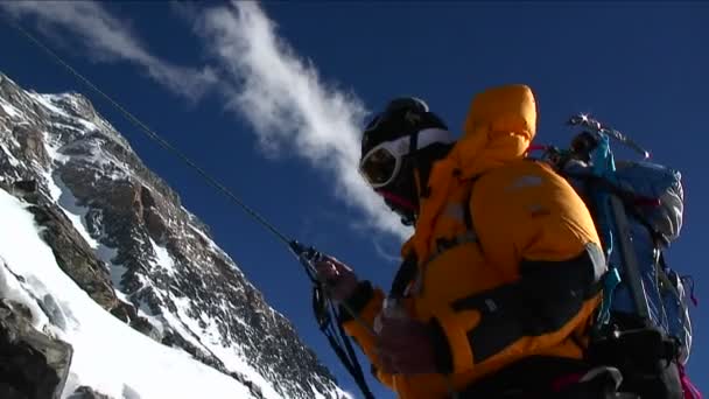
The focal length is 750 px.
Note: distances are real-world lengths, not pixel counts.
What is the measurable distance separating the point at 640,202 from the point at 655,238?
19 centimetres

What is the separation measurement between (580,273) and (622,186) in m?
1.34

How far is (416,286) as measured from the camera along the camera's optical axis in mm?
2824

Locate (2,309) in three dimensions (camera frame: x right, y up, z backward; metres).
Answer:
(-12.81, -4.02, -27.27)

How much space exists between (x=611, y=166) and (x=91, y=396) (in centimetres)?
3394

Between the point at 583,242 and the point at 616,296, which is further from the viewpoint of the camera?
the point at 616,296

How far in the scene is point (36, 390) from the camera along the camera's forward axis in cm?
2530

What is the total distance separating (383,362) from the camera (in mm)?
2592

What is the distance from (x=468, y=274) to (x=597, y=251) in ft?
1.44

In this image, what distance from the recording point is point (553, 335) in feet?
8.04

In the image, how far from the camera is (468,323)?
7.78 feet

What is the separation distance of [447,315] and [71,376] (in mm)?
35415

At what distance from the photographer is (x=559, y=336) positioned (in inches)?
98.3

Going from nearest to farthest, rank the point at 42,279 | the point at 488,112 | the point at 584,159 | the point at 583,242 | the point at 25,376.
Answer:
the point at 583,242 → the point at 488,112 → the point at 584,159 → the point at 25,376 → the point at 42,279

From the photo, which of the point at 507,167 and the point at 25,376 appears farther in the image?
the point at 25,376

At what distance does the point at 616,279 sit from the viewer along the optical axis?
2.61 m

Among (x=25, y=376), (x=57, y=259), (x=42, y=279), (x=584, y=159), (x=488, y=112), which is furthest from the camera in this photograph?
(x=57, y=259)

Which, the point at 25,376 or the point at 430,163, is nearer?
the point at 430,163

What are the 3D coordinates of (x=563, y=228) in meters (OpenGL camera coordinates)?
(0.68, -0.09, -2.44)

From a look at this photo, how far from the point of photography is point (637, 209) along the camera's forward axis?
12.0 feet

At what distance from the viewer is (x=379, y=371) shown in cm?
330

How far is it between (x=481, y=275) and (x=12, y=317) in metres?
27.6

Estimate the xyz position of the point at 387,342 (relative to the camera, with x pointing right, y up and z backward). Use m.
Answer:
(0.11, -0.47, -2.47)
